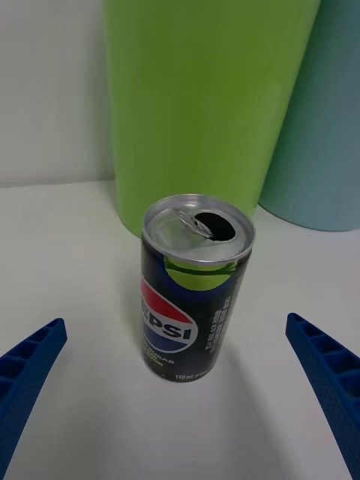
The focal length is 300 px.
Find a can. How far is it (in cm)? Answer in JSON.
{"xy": [194, 264], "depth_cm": 11.8}
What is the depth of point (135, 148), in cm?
23.3
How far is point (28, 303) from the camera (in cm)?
21.8
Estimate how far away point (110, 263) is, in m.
0.258
